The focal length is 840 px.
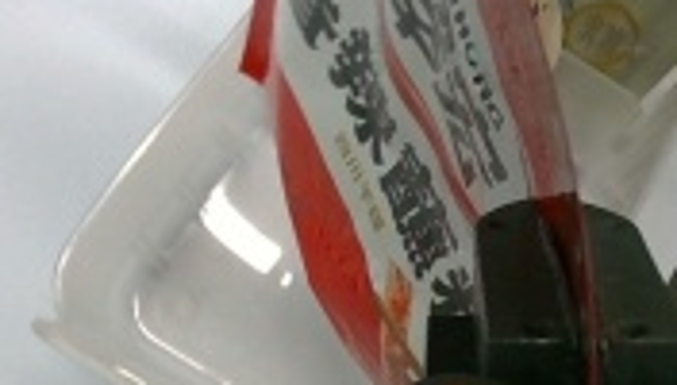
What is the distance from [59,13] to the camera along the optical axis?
35.5cm

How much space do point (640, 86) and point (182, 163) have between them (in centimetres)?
17.7

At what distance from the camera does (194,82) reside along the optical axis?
33.7 centimetres

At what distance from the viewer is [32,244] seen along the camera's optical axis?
1.063 feet

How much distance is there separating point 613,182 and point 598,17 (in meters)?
0.072

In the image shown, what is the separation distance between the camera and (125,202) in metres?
0.330

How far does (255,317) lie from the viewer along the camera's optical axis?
1.039 ft

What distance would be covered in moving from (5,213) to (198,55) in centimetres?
9.3

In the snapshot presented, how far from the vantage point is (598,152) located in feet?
1.066

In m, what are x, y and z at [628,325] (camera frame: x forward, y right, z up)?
(0.078, 0.028, -0.013)

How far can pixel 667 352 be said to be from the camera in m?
0.074

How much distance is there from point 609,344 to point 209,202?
26.6 cm

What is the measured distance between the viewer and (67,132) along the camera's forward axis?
13.33 inches

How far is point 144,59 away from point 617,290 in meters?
0.291

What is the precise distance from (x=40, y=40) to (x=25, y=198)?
0.213ft

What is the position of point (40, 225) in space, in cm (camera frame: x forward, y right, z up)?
(32.6, -10.7, -1.2)

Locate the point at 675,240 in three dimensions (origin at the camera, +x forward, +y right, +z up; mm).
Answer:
(324, 137, -19)

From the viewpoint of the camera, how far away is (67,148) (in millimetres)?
336
